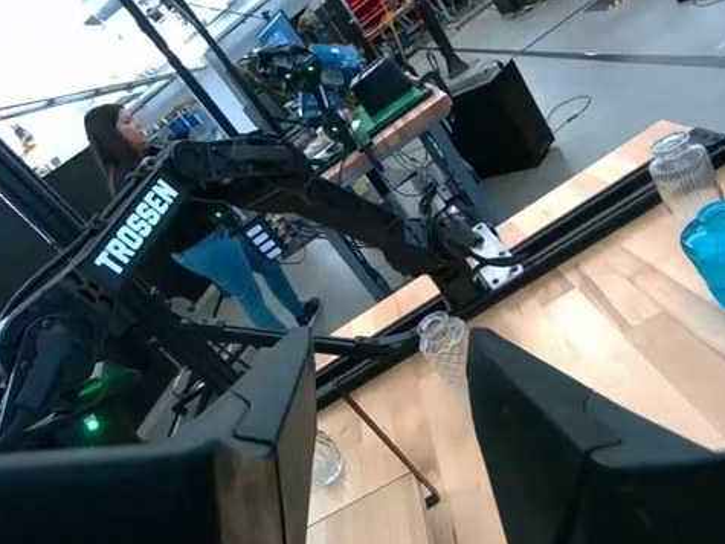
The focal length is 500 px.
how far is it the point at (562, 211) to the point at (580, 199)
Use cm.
3.4
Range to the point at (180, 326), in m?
0.702
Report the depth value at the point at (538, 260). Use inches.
27.4
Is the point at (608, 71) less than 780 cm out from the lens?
yes
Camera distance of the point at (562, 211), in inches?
30.7
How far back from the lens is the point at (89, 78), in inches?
147.5
